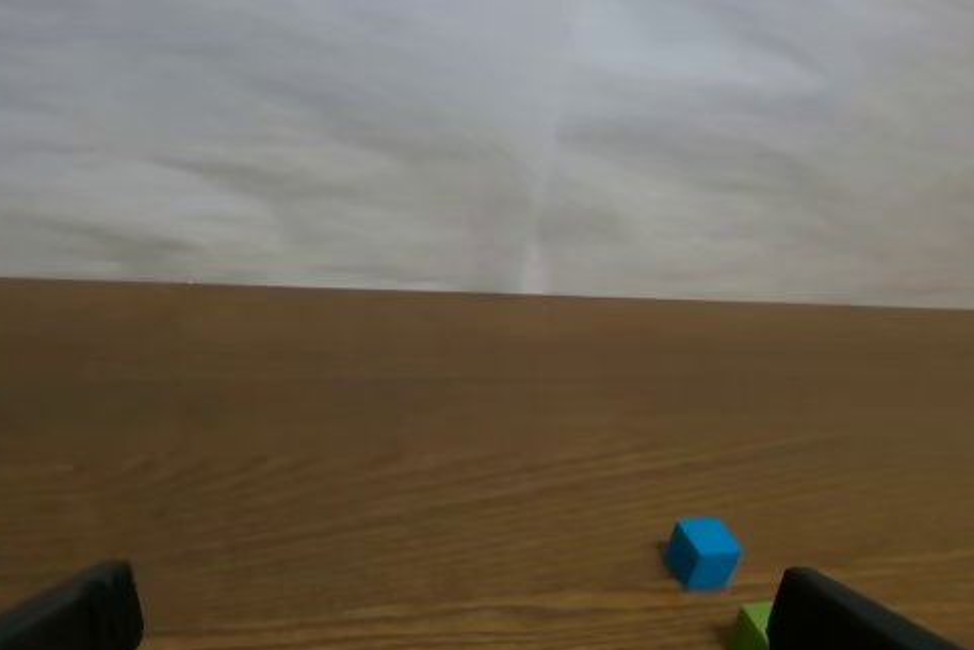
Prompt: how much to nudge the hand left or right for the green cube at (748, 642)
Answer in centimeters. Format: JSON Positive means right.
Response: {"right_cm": 13.3}

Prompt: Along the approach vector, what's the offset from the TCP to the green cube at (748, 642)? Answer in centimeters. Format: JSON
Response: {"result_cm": 15.6}

